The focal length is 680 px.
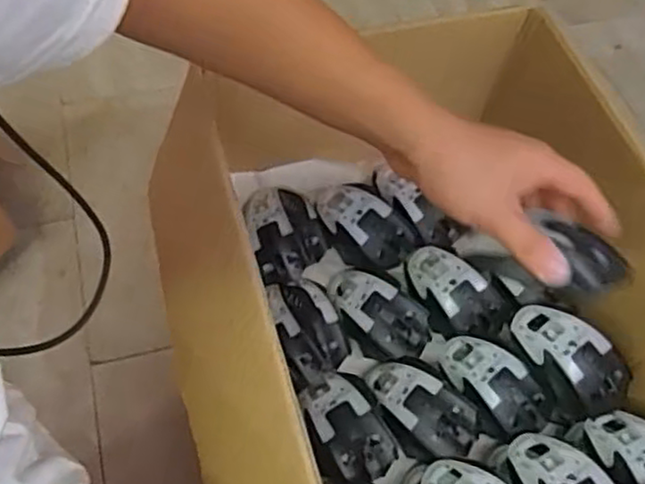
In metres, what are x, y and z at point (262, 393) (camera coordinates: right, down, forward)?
(-0.044, 0.111, 0.499)

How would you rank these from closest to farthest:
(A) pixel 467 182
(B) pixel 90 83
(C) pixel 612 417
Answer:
(A) pixel 467 182, (C) pixel 612 417, (B) pixel 90 83

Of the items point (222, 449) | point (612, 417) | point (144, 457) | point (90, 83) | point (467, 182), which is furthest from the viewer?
point (90, 83)

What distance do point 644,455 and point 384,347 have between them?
9.59 inches

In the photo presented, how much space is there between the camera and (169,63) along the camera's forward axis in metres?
1.422

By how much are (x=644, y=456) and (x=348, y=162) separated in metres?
0.432

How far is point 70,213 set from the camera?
4.083ft

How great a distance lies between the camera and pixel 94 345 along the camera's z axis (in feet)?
3.642

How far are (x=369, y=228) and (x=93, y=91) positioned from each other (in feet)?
2.972

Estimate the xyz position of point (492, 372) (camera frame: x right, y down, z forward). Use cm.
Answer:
(16.2, 12.5, 65.7)

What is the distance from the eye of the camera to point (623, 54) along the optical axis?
1.521m

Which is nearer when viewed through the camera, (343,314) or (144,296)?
(343,314)

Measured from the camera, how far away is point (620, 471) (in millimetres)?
587

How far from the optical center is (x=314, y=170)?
0.807m

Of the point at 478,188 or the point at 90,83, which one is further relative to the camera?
the point at 90,83

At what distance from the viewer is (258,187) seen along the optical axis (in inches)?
31.22

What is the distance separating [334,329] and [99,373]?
0.562m

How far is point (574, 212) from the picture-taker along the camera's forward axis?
50.5 centimetres

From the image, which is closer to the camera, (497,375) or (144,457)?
(497,375)

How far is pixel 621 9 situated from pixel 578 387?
126.9cm

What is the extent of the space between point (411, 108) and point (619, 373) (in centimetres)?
37.0

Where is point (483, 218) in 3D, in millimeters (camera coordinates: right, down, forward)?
(106, -16, 453)

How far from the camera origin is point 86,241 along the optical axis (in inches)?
48.38
